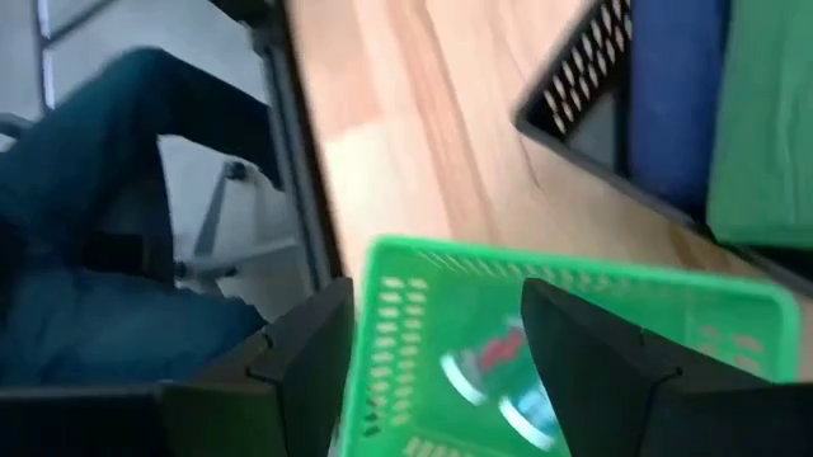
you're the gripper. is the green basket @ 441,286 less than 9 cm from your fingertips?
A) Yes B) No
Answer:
B) No
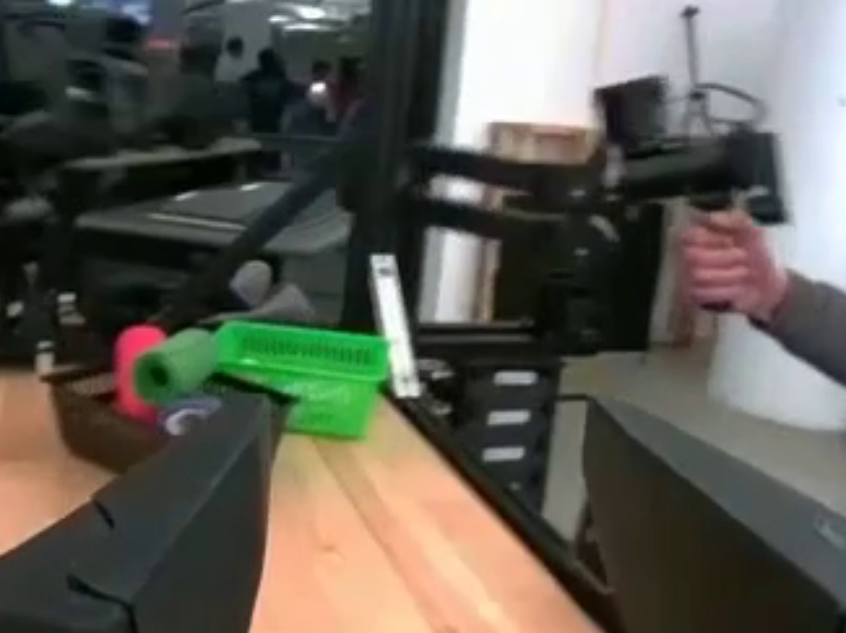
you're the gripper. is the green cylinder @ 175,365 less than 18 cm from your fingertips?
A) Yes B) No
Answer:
B) No
